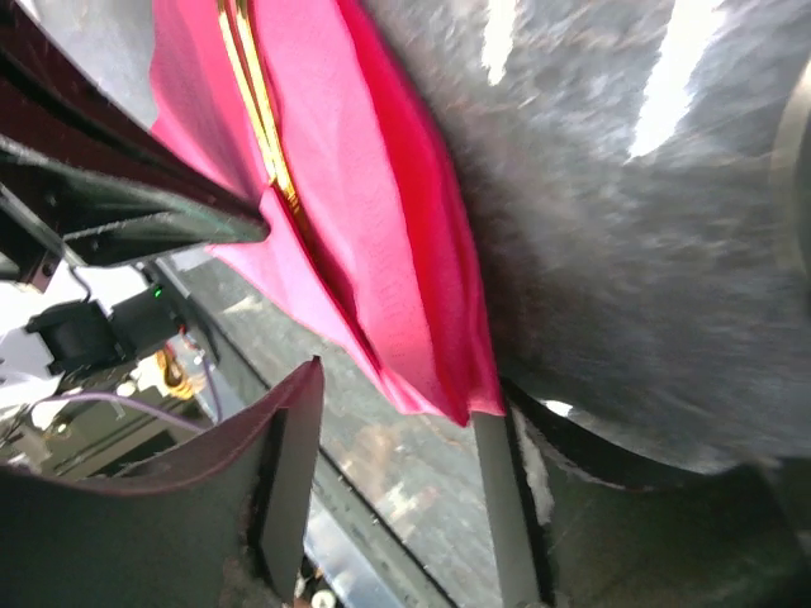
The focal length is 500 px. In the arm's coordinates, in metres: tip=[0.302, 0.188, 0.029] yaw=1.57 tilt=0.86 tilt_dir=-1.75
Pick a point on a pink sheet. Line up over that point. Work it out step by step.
Pink sheet: at (393, 291)
Spot straight below the gripper: (445, 341)
Offset right in the image ≈ -0.001 m
Offset up in the image ≈ 0.032 m
Image right, in the arm's axes = (cos(yaw), sin(yaw)) = (cos(1.57), sin(1.57)) = (0.001, 1.000)
Image up, in the arm's axes = (-sin(yaw), cos(yaw)) = (-1.000, 0.001)
Move = offset right × image right + offset up × image up = -0.001 × (0.001, 1.000) + 0.032 × (-1.000, 0.001) = (-0.032, -0.001) m
New position = tip + move = (0.302, 0.188) + (-0.032, -0.001) = (0.270, 0.187) m
Distance to move = √((-0.032)² + (-0.001)²) = 0.032 m
Lined up already (within 0.02 m)? 0.032 ≥ 0.02, so no
